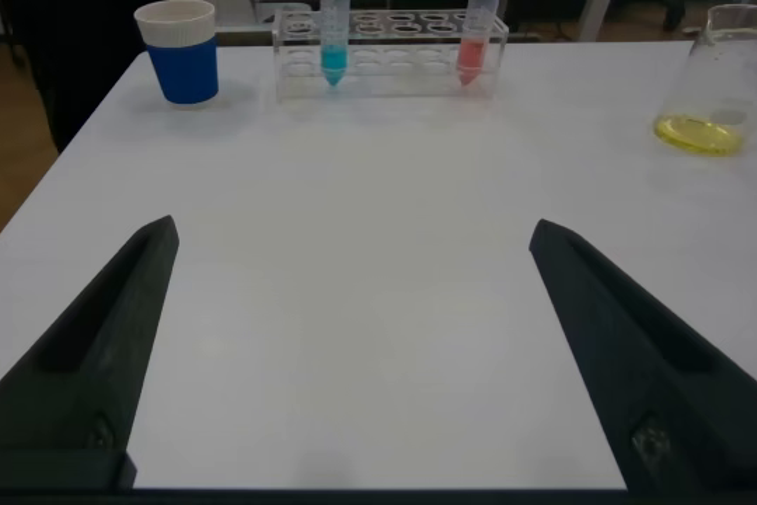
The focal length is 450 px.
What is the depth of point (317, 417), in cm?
23.6
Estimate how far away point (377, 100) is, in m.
0.49
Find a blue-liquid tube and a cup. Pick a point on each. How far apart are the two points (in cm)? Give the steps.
Blue-liquid tube: pixel (337, 21), depth ≈ 44.4 cm
Cup: pixel (191, 63), depth ≈ 44.4 cm
Offset in the image plane ≈ 15.0 cm
Depth offset = 44.4 - 44.4 = 0.0 cm
Distance = sqrt(offset in the image plane^2 + depth offset^2) = sqrt(15.0^2 + 0.0^2) = 15.0 cm
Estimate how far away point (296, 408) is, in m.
0.24
